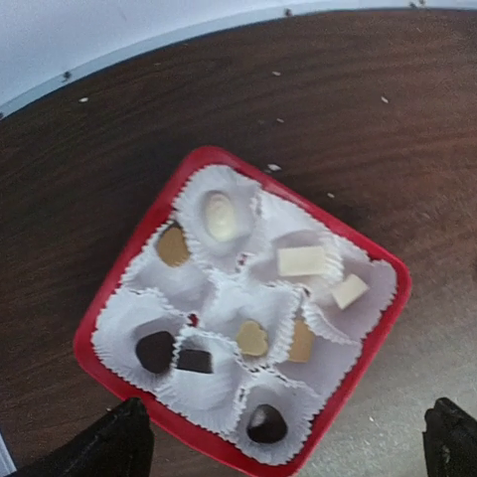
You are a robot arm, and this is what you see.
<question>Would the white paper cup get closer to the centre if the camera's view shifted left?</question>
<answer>yes</answer>
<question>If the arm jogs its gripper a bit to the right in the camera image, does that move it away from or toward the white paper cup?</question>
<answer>away from</answer>
